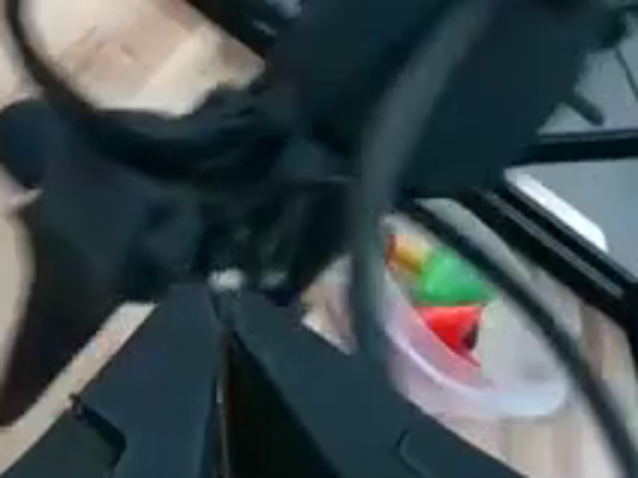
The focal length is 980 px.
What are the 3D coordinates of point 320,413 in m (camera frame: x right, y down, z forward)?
(0.000, 0.013, 0.077)

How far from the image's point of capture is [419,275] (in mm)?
691

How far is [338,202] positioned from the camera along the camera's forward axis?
0.29 m

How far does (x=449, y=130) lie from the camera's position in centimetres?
25.2

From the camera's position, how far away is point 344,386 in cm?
8.3

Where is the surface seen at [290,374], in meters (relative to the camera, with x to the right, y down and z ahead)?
(-0.003, 0.011, 0.084)

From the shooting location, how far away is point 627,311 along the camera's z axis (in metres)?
0.92

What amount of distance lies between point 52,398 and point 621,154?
1.857 ft

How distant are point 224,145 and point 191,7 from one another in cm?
57.3

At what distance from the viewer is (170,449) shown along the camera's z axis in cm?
6.9

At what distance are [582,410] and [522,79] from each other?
1.772ft

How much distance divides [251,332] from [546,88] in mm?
182

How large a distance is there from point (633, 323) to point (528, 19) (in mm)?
712

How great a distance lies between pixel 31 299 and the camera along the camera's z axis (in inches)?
12.85

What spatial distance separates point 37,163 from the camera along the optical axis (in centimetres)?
31.9

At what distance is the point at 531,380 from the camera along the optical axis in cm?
72.5

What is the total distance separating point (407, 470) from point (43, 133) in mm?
278

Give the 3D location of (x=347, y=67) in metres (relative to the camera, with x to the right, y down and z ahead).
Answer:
(0.006, -0.043, 0.245)
